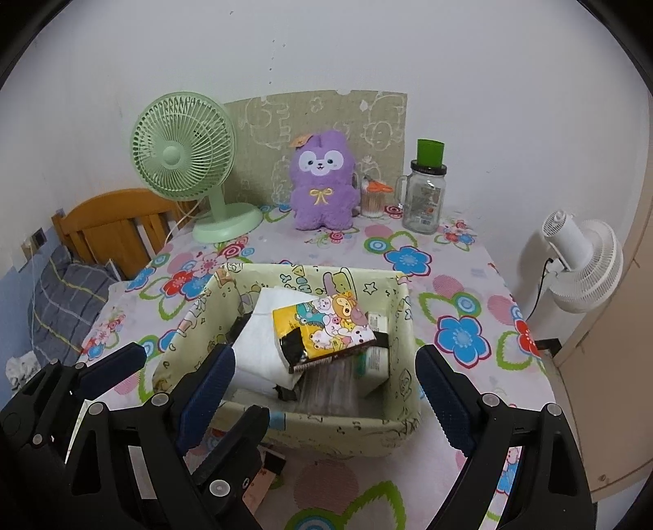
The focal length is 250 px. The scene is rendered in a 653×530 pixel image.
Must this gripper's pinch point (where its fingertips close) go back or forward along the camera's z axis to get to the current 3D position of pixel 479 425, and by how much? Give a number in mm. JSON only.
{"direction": "back", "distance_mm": 70}

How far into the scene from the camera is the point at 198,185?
0.393 metres

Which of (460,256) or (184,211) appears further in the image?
(184,211)

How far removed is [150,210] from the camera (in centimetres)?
62.0

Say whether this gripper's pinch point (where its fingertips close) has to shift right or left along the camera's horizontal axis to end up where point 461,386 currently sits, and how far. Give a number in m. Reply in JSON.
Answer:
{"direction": "right", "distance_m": 0.049}

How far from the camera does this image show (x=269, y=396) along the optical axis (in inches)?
8.69

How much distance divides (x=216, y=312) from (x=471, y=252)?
0.445 m

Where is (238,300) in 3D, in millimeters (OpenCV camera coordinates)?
(-100, 24, 278)

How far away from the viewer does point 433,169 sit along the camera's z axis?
39.6 cm

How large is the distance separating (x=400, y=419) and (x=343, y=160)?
1.531 ft

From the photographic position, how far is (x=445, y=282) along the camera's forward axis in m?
0.365

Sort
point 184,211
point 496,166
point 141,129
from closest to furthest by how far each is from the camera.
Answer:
point 141,129 < point 496,166 < point 184,211

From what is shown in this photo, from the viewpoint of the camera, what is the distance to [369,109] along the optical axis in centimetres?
45.6

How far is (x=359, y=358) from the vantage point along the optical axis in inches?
8.37

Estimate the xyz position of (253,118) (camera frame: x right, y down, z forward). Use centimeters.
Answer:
(-16.7, -37.9, 48.6)

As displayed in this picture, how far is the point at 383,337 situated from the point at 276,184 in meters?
0.502

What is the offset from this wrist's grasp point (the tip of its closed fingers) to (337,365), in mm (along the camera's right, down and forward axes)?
(9, 34, 67)

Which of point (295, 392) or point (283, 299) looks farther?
point (283, 299)

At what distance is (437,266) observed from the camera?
397mm

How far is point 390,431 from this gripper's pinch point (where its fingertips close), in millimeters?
67

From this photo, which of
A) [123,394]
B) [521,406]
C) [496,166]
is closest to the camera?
[521,406]

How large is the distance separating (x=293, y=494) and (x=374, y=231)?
45.5 cm

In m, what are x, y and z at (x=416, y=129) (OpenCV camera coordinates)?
(0.208, -0.341, 0.469)

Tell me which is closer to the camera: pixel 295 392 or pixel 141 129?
pixel 295 392

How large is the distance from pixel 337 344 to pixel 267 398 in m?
0.097

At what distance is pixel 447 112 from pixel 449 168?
144 mm

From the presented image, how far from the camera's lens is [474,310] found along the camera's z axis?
0.316 meters
